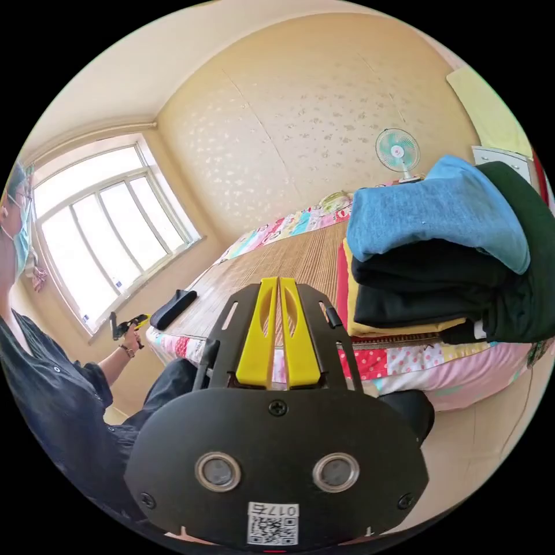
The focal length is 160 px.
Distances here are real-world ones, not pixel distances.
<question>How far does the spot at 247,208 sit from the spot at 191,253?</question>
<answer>about 3.3 feet</answer>
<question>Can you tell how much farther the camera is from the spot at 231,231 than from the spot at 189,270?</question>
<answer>about 1.1 feet</answer>
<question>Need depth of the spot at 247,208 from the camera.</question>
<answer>about 6.7 feet</answer>
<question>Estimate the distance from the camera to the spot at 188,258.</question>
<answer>about 6.6 feet</answer>
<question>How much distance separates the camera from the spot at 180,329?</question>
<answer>about 2.8 feet</answer>
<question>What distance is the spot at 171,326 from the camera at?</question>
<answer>about 3.1 feet</answer>
